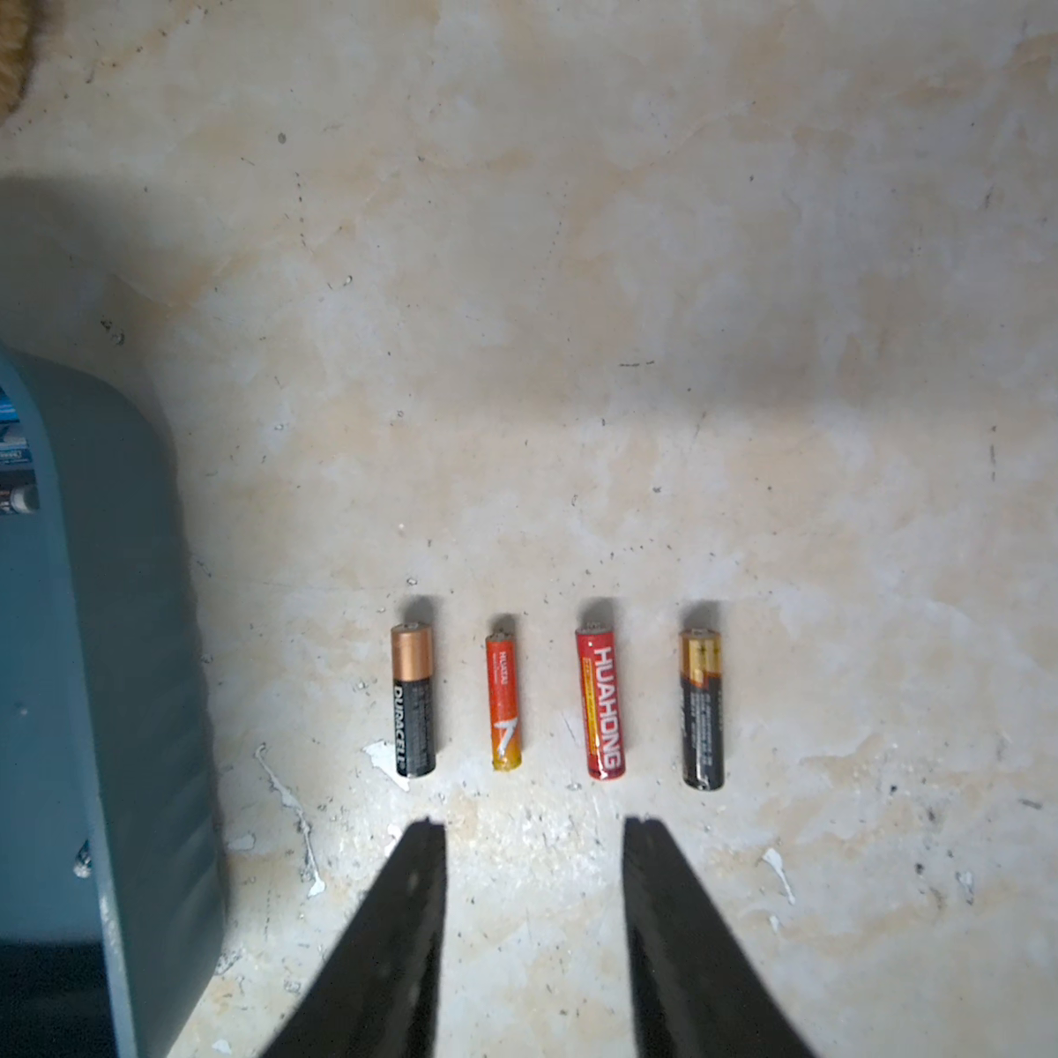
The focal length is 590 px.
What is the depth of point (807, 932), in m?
0.211
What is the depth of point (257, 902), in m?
0.223
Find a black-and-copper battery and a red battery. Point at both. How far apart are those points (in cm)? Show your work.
Black-and-copper battery: at (698, 644), depth: about 19.7 cm
Red battery: at (605, 751), depth: about 19.9 cm
Difference across the image: about 4.6 cm
Depth difference = 19.9 - 19.7 = 0.2 cm
Straight-line distance = sqrt(difference across the image^2 + depth difference^2) = sqrt(4.6^2 + 0.2^2) = 4.6 cm
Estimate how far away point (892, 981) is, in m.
0.211
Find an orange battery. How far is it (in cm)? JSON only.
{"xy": [499, 648], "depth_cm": 20.4}
